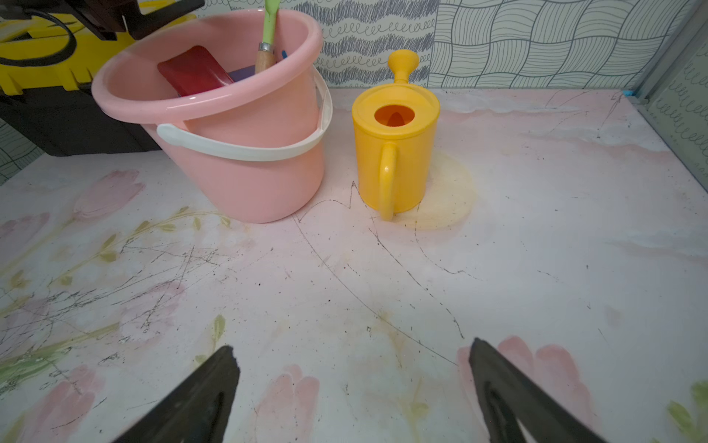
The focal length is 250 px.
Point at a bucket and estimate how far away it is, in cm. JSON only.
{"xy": [239, 134], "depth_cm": 21.7}
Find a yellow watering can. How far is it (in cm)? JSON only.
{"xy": [394, 111], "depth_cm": 27.3}
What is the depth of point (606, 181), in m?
0.33
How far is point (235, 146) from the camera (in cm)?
20.2
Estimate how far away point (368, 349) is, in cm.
24.0
